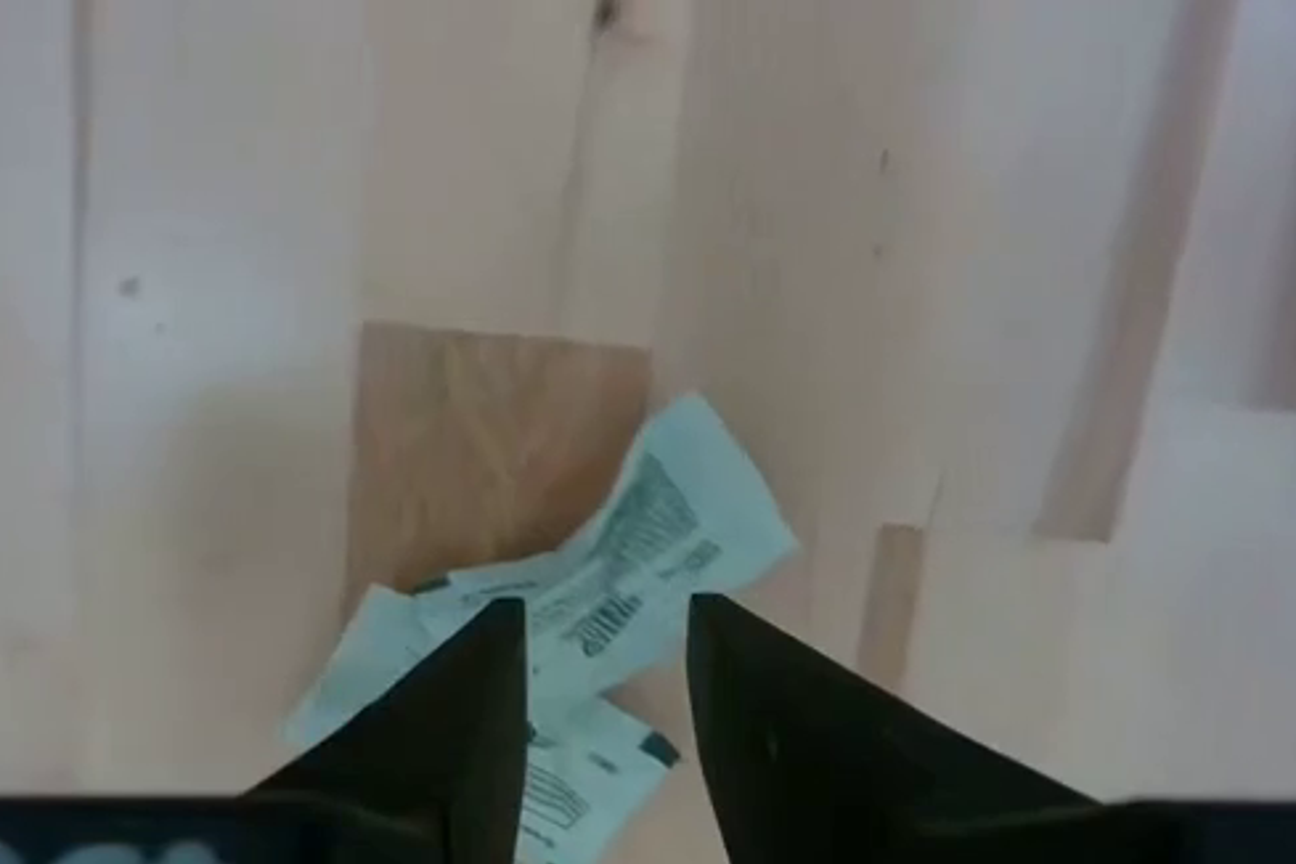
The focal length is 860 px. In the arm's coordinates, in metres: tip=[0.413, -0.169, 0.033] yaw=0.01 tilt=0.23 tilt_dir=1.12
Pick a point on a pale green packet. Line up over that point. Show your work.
Pale green packet: at (600, 759)
Where the gripper would land: (579, 572)
Error right in the picture ≈ 0.005 m
Error up in the picture ≈ -0.036 m
Picture right, in the arm's axes = (cos(yaw), sin(yaw)) = (cos(0.01), sin(0.01)) = (1.000, 0.010)
Picture up, in the arm's axes = (-sin(yaw), cos(yaw)) = (-0.010, 1.000)
Move = error right × picture right + error up × picture up = 0.005 × (1.000, 0.010) + (-0.036) × (-0.010, 1.000) = (0.005, -0.036) m
New position = tip + move = (0.413, -0.169) + (0.005, -0.036) = (0.418, -0.205) m
Length of the move = √(0.005² + (-0.036)²) = 0.036 m
Lined up before moving (within 0.02 m)? 0.036 ≥ 0.02, so no
